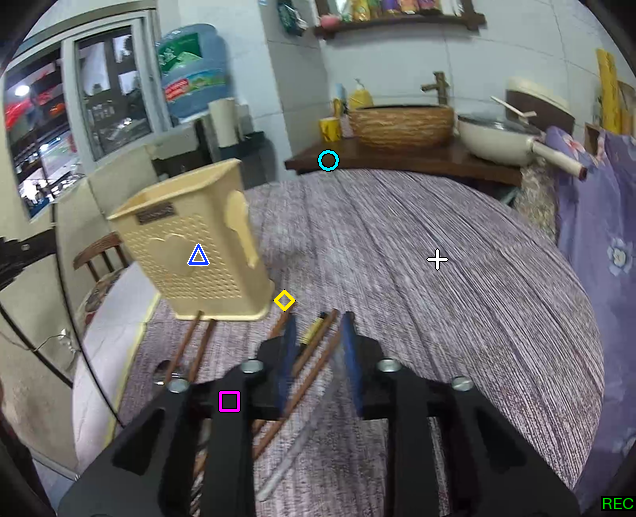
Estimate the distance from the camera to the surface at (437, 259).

27.8 centimetres

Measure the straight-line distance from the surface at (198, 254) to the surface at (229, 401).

16.9 centimetres

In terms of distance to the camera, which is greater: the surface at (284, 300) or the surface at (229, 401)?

The surface at (284, 300)

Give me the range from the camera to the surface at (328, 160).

75.2 centimetres

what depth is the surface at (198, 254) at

20.0 centimetres

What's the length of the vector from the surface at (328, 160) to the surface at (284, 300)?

60.6 centimetres

